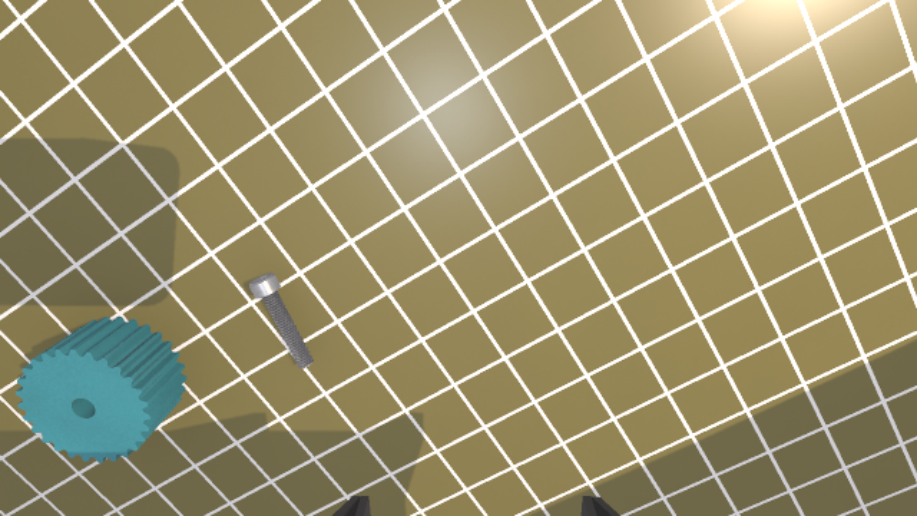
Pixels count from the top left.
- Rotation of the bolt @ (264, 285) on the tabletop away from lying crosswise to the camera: 69°
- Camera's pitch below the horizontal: 70°
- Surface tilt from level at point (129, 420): 0°
